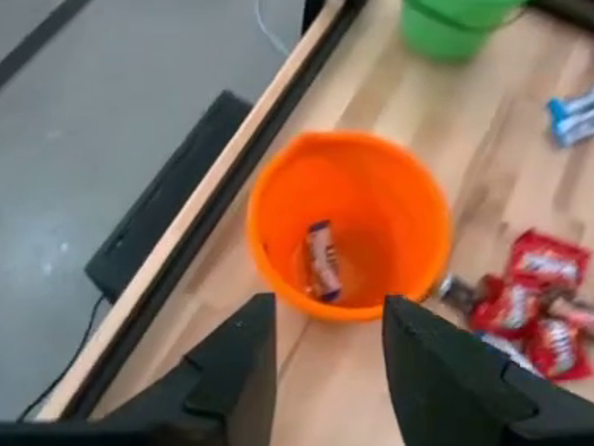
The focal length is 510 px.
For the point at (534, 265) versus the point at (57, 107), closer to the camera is the point at (534, 265).
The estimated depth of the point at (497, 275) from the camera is 0.55 m.
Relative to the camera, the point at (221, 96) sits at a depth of 1.03 m.
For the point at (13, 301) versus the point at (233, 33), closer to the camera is the point at (13, 301).
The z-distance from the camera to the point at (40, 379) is 1.25 m.
